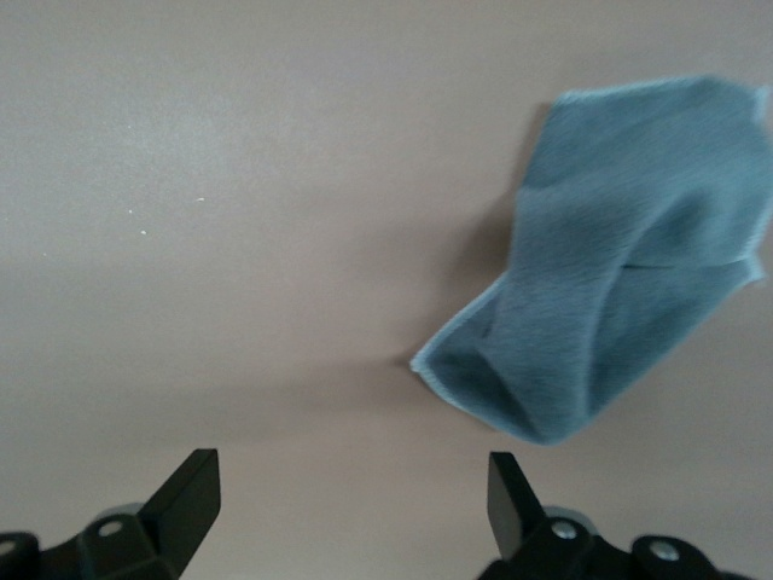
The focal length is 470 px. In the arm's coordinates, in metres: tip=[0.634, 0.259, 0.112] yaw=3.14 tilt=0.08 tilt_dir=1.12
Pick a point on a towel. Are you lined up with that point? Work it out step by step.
Towel: at (643, 202)
Going straight down, the gripper lands at: (375, 357)
Offset right in the picture ≈ 0.125 m
Offset up in the picture ≈ 0.088 m
Picture right, in the arm's axes = (cos(yaw), sin(yaw)) = (cos(3.14), sin(3.14)) = (-1.000, 0.002)
Picture up, in the arm's axes = (-sin(yaw), cos(yaw)) = (-0.002, -1.000)
Move = offset right · picture right + offset up · picture up = 0.125 · (-1.000, 0.002) + 0.088 · (-0.002, -1.000) = (-0.125, -0.088) m
Target = tip + move = (0.634, 0.259) + (-0.125, -0.088) = (0.509, 0.171) m
Distance to move = √((-0.125)² + (-0.088)²) = 0.153 m
Lined up (within 0.02 m)? 0.153 ≥ 0.02, so no
